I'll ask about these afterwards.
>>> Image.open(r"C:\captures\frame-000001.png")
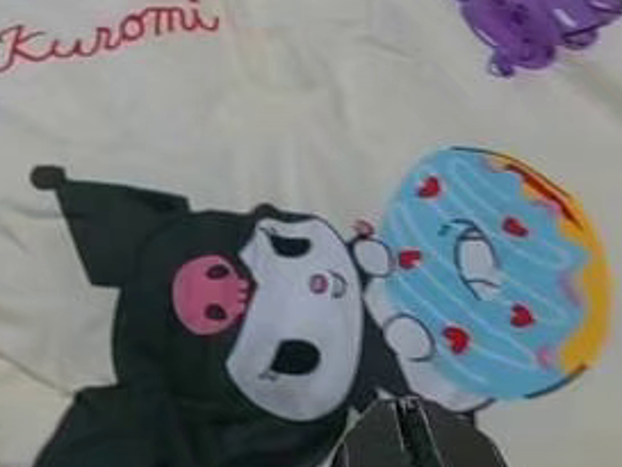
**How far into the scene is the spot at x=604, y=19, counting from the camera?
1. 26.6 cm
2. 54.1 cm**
2

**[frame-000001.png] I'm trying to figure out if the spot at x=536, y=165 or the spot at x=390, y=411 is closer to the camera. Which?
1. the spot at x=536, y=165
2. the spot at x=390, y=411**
2

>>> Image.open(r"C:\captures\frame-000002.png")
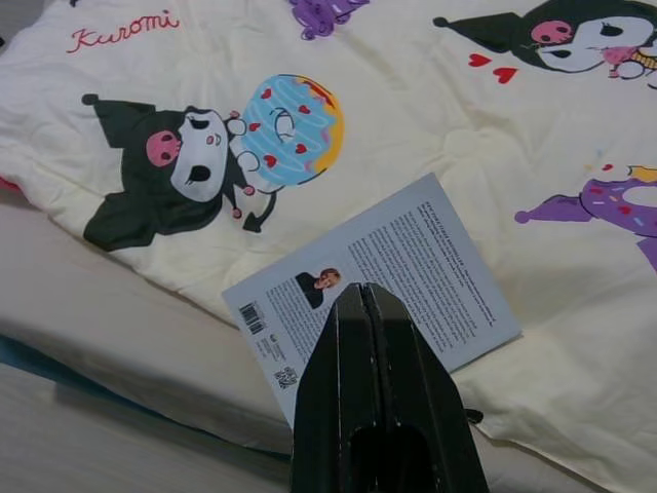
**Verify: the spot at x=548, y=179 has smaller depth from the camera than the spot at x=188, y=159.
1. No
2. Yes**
2

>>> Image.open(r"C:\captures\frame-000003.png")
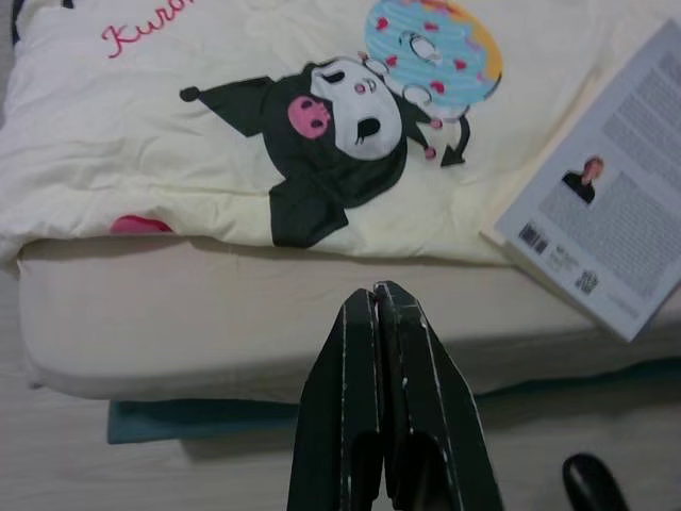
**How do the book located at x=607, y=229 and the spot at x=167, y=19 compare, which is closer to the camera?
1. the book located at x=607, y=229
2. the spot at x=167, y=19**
1

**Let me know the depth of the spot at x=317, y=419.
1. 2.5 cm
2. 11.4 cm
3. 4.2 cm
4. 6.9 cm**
4

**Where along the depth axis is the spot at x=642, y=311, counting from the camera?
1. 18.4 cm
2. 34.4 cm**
2

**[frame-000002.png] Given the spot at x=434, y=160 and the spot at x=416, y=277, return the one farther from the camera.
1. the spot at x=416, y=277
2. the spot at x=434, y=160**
2

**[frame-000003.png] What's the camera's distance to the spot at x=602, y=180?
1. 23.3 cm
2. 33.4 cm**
2

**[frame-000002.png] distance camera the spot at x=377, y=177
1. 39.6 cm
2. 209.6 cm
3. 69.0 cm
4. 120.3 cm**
1

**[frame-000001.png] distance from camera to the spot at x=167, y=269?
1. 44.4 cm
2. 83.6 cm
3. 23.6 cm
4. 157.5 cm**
1

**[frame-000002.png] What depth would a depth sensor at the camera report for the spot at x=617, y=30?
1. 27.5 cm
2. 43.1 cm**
2

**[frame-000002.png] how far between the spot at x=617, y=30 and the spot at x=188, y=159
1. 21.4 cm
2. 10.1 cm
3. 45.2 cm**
3

